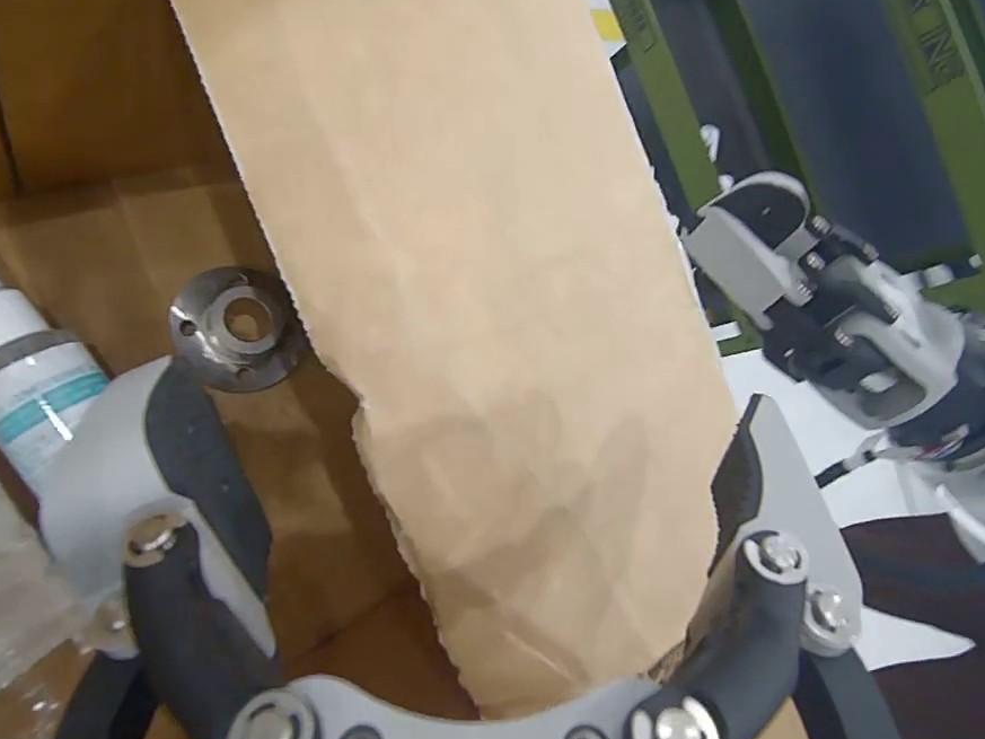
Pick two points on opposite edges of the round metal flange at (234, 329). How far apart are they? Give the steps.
Real span ~ 5.9 cm
Opposite edges: (210, 270), (259, 389)
Apparent span = sqrt((259 - 210)**2 + (389 - 270)**2) = 129 px
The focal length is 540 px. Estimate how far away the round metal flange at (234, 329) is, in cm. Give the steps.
Distance = focal length * real span / apparent span = 540 * 5.9 / 129 = 24.7 cm
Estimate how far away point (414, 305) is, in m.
0.140
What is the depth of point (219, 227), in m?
0.249
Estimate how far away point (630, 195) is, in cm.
17.4
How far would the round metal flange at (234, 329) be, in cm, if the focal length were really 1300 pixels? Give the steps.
Distance = focal length * real span / apparent span = 1300 * 5.9 / 129 = 59.5 cm
